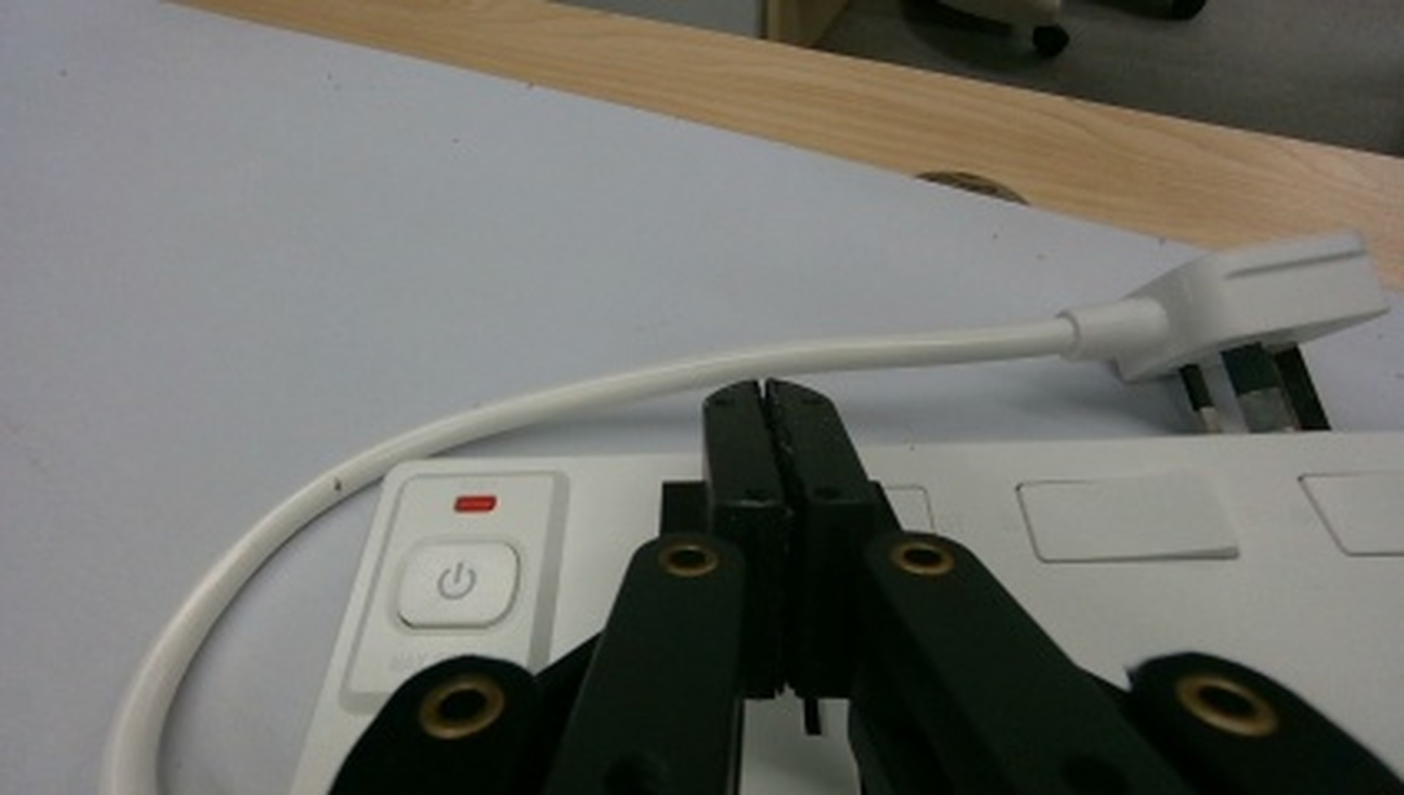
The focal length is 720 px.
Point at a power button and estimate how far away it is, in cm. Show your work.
Pixel: (461, 571)
Edge pixels: (402, 586), (514, 586)
Size in the image = 514 − 402 = 112 px
Physical size ≈ 1.7 cm
Depth = focal length × physical size ÷ size in the image = 720 × 1.7 ÷ 112 = 10.9 cm
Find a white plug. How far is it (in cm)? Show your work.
Pixel: (1273, 293)
Edge pixels: (1212, 257), (1232, 345)
Size in the image = √((1232 − 1212)² + (345 − 257)²) = 90 px
Physical size ≈ 1.6 cm
Depth = focal length × physical size ÷ size in the image = 720 × 1.6 ÷ 90 = 12.8 cm
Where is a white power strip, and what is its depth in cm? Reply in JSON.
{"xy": [1210, 544], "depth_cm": 10.6}
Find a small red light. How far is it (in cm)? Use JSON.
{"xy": [475, 505], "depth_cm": 11.6}
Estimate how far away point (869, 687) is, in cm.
7.1
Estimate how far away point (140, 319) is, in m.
0.188
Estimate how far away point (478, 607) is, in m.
0.106
